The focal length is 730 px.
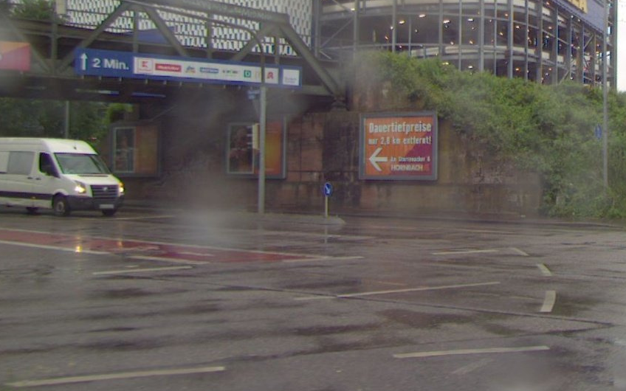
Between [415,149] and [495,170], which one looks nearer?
[495,170]

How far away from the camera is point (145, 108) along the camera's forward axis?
42.0m

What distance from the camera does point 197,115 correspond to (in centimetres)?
3903

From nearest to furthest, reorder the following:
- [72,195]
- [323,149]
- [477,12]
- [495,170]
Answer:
[72,195]
[495,170]
[323,149]
[477,12]

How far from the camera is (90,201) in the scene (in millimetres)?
26306

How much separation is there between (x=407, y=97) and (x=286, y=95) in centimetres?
772

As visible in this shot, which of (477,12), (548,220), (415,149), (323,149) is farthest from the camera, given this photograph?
(477,12)

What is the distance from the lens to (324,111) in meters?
34.0

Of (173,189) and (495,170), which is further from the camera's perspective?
(173,189)

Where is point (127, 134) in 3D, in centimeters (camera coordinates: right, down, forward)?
(-961, -317, 4187)

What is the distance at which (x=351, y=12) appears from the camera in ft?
244

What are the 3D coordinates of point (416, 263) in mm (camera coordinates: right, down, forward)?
(4363, 2775, 30620)

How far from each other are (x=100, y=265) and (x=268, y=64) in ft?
70.6

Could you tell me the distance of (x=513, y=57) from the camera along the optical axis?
7496 cm

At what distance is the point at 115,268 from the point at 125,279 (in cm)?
125

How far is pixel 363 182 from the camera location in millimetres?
32646

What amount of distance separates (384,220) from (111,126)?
18067 millimetres

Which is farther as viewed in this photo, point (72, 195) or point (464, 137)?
point (464, 137)

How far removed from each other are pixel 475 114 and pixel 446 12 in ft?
162

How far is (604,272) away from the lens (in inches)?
412

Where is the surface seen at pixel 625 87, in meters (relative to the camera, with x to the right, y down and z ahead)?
(17.44, -5.82, 38.24)

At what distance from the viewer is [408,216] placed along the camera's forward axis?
31285 mm

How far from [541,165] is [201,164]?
18361 mm
